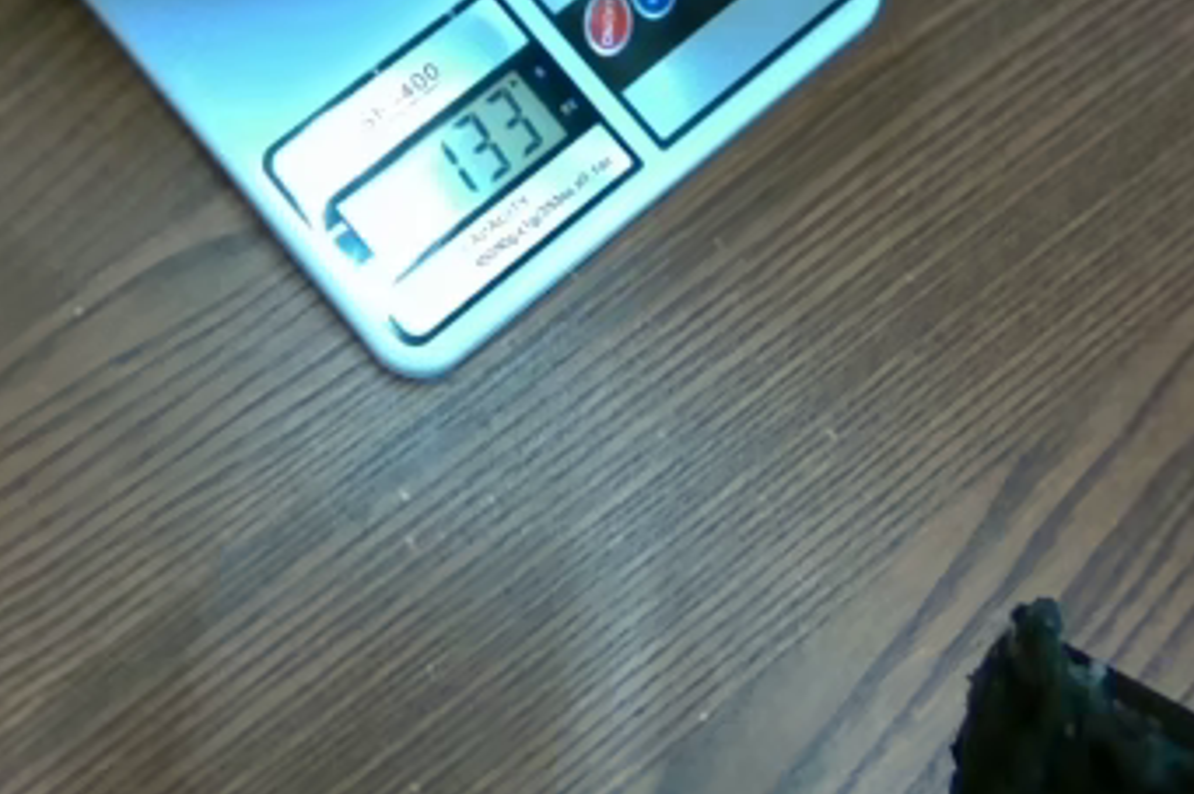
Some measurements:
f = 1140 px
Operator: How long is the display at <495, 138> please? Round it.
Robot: Roughly 5 cm
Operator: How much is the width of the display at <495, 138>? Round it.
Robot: Roughly 2 cm
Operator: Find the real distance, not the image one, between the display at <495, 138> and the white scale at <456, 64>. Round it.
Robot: Roughly 2 cm
